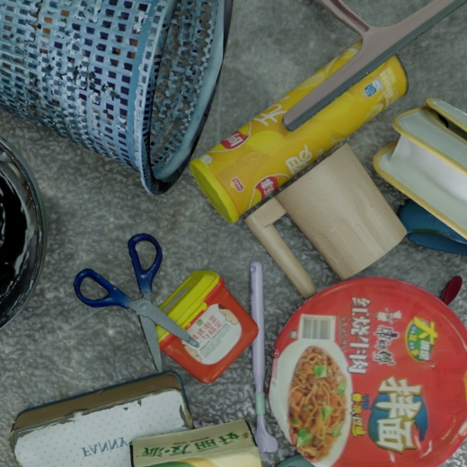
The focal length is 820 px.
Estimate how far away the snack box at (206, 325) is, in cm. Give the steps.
Edges: (170, 358), (233, 295)
Real size across the line of sight ≈ 8.5 cm
Size in the image = √((233 − 170)² + (358 − 295)²) = 89 px
Depth = focal length × real size / size in the image = 820 × 8.5 / 89 = 78.3 cm
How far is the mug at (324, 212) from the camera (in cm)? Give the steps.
Edges: (276, 263), (377, 188)
Real size across the line of sight ≈ 12.2 cm
Size in the image = √((377 − 276)² + (263 − 188)²) = 126 px
Depth = focal length × real size / size in the image = 820 × 12.2 / 126 = 79.4 cm
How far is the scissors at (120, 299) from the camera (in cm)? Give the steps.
Edges: (128, 242), (198, 347)
Real size across the line of sight ≈ 11.6 cm
Size in the image = √((198 − 128)² + (347 − 242)²) = 126 px
Depth = focal length × real size / size in the image = 820 × 11.6 / 126 = 75.5 cm
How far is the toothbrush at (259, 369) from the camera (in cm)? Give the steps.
Edges: (251, 265), (267, 453)
Real size across the line of sight ≈ 18.8 cm
Size in the image = √((267 − 251)² + (453 − 265)²) = 189 px
Depth = focal length × real size / size in the image = 820 × 18.8 / 189 = 81.6 cm
